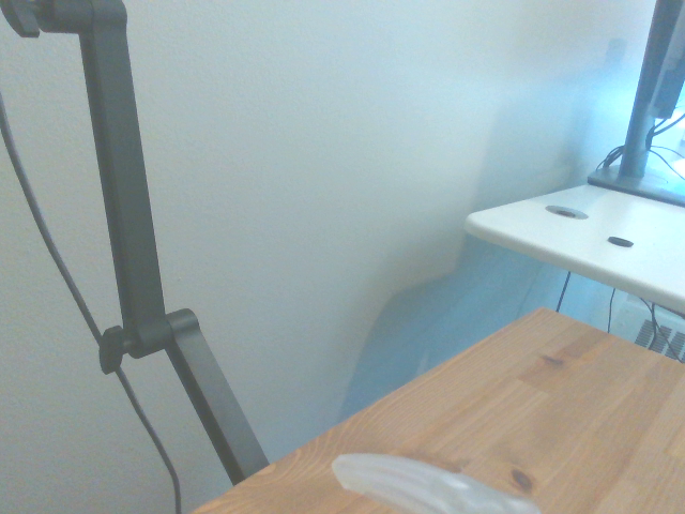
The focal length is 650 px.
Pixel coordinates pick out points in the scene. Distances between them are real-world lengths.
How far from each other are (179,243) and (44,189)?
5.85 inches

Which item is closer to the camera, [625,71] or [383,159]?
[383,159]

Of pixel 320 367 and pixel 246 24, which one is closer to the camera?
pixel 246 24

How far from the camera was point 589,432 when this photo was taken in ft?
1.635

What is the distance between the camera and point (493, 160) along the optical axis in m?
1.089

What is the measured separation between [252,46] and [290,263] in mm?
266

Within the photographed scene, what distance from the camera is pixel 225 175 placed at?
0.668m

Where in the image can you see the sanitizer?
(428, 487)

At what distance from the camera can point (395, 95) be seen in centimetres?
83.2

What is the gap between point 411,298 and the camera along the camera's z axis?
1048 millimetres

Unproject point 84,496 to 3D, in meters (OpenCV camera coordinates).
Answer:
(-0.266, 0.243, 0.683)

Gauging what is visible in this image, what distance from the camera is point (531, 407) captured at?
0.517m

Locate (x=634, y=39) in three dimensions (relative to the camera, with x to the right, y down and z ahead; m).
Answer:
(0.610, -0.466, 1.350)

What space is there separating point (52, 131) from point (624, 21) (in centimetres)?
115.2

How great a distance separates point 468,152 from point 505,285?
0.391m

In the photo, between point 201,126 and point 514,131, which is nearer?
point 201,126

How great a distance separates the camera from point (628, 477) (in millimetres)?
454

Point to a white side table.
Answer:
[578,230]

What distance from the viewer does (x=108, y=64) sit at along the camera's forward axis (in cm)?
39.1
